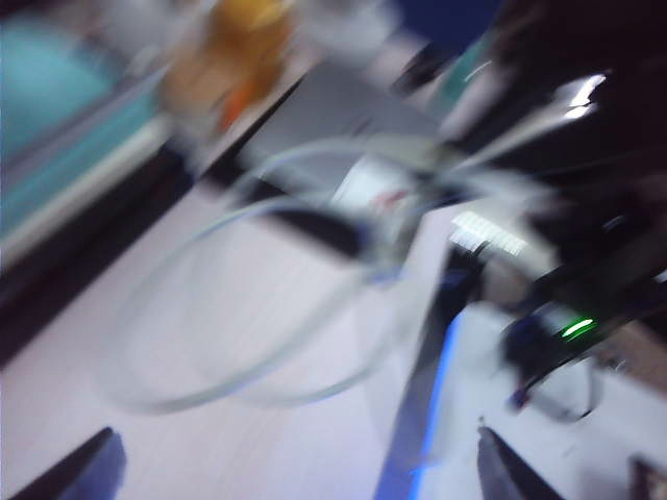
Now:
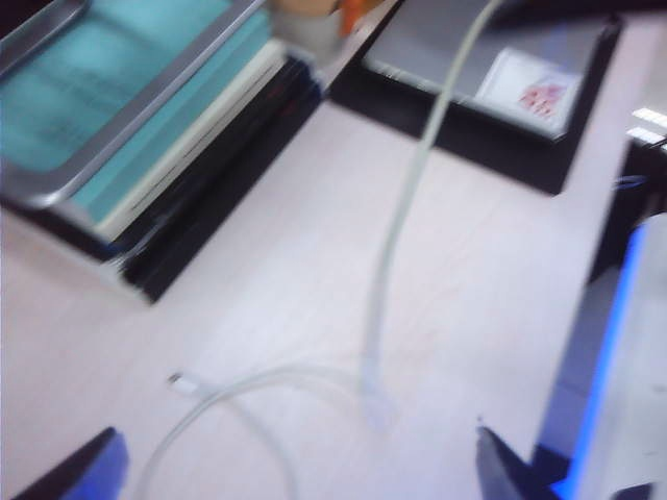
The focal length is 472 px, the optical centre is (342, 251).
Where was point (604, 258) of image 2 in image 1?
[431, 341]
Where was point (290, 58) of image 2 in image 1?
[165, 144]
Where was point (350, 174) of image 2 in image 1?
[215, 255]
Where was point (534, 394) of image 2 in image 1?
[372, 464]
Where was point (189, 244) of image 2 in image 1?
[34, 314]
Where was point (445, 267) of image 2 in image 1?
[299, 346]
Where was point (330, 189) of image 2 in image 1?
[195, 267]
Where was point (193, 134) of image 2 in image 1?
[56, 203]
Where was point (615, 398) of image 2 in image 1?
[438, 464]
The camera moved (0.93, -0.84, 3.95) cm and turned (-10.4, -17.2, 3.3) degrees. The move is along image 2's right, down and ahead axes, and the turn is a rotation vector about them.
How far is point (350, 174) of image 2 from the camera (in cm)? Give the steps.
Match in image 1: (215, 255)
Lens distortion: small
Corrected for the turn = (215, 255) rotated by (10.4, 17.2, -3.3) degrees = (357, 172)
Shift in x = 357 - 350 = 7 px, too small to triangulate
Estimated depth ≈ 48.1 cm
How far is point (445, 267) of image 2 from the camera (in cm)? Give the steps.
Match in image 1: (299, 346)
Lens distortion: small
Corrected for the turn = (299, 346) rotated by (10.4, 17.2, -3.3) degrees = (445, 258)
Shift in y = 258 - 267 = -9 px, too small to triangulate
Estimated depth ≈ 43.3 cm
